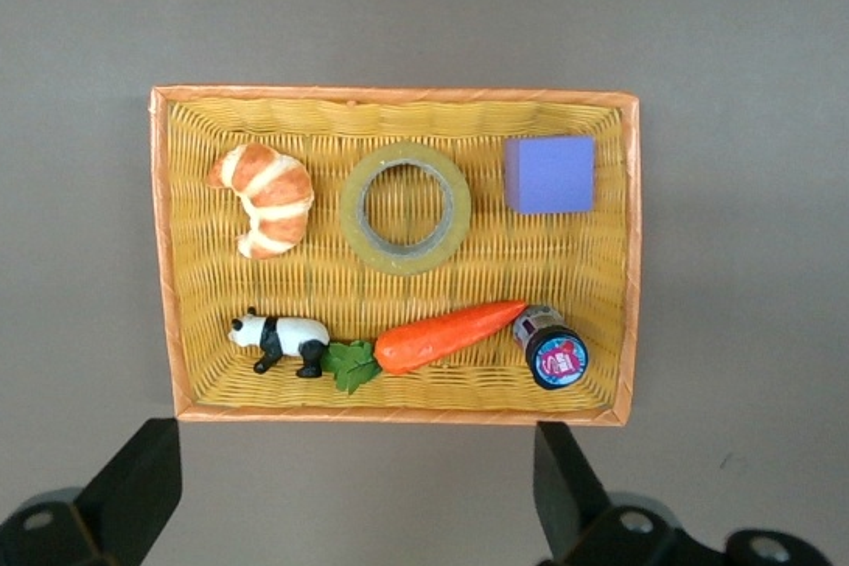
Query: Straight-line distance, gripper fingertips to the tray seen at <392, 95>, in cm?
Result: 36.1 cm
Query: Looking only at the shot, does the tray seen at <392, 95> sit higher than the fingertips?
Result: yes
